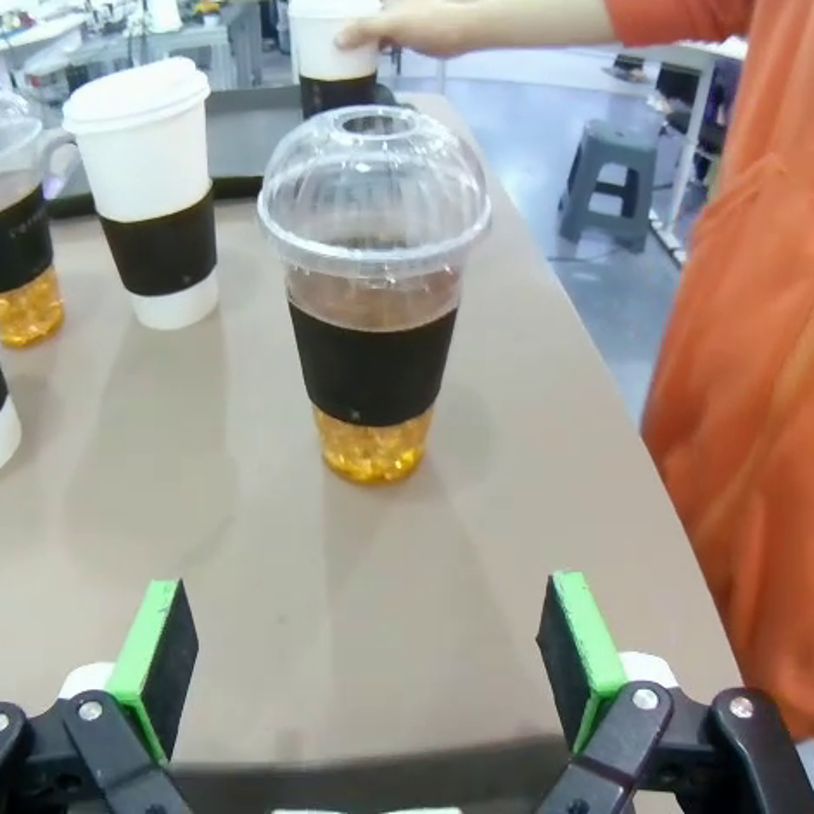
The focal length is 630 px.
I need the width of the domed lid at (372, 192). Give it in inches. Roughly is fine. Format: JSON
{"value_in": 3}
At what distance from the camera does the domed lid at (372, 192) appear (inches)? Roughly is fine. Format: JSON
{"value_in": 8}
